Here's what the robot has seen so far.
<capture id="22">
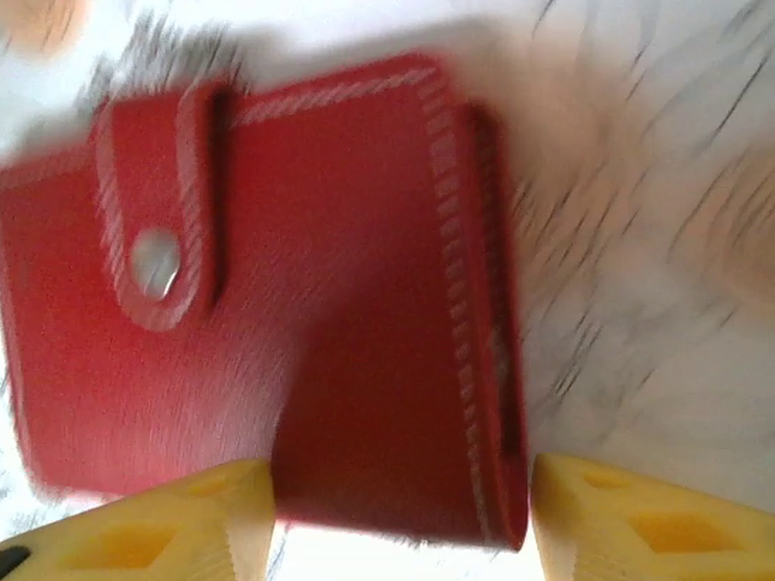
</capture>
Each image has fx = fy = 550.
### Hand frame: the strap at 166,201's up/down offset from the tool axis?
0.044m up

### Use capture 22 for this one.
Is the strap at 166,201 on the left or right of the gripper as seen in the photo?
Left

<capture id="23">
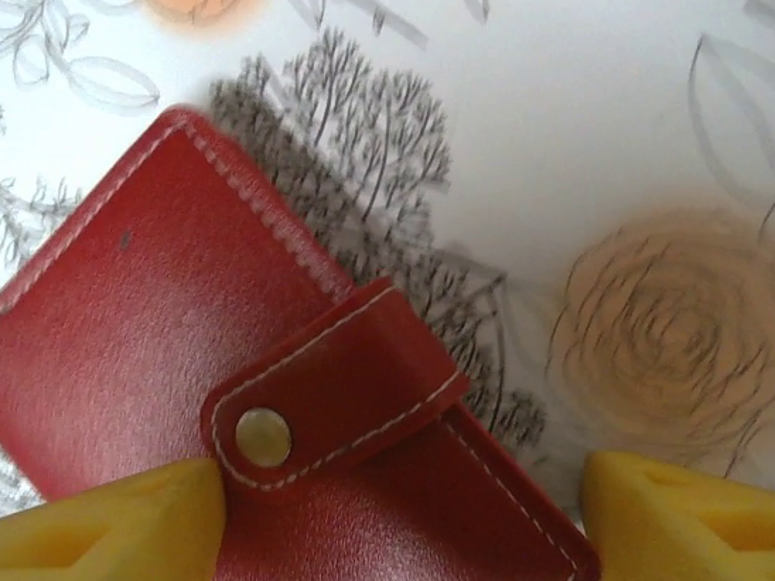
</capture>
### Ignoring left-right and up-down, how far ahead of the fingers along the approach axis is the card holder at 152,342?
0.011m

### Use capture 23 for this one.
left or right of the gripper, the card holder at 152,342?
Left

